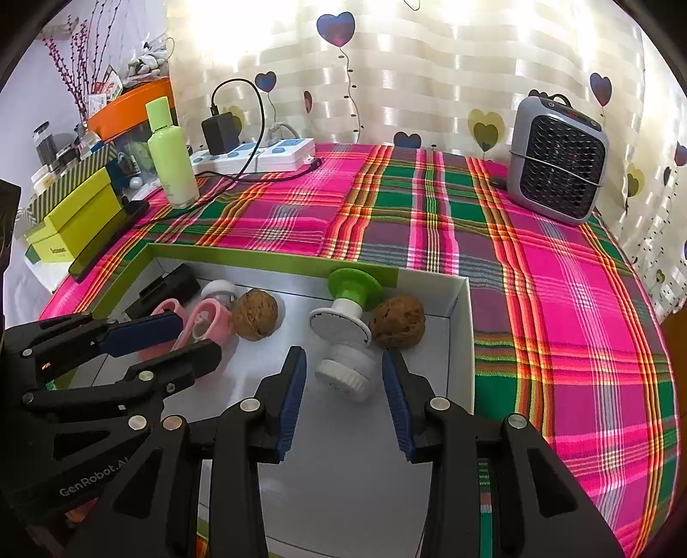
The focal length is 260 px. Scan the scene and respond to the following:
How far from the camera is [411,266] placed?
0.18m

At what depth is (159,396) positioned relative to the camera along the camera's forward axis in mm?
83

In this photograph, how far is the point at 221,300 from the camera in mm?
150

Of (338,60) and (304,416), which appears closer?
(304,416)

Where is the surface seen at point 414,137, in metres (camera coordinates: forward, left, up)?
(0.366, -0.117, 0.242)

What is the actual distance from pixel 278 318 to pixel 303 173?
222mm

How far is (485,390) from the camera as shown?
0.12 metres

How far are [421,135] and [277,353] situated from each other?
0.40 metres

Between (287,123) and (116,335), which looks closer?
(116,335)

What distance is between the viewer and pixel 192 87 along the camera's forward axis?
362 mm

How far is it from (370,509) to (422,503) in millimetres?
24

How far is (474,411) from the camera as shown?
11.1 cm

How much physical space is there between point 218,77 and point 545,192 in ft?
1.94

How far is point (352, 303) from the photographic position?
131 millimetres

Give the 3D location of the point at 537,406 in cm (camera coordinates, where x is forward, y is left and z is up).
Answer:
(10.5, -10.8, -6.5)

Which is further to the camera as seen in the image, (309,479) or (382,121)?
(382,121)

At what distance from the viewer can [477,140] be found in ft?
1.16

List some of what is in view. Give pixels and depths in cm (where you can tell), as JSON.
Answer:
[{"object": "green-topped white brush", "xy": [346, 339]}, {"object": "power strip", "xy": [258, 157], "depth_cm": 31.6}, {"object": "small grey heater", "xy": [558, 159]}, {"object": "plaid cloth", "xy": [430, 215], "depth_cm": 22.8}, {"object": "green bottle", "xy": [172, 159], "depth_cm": 24.5}]
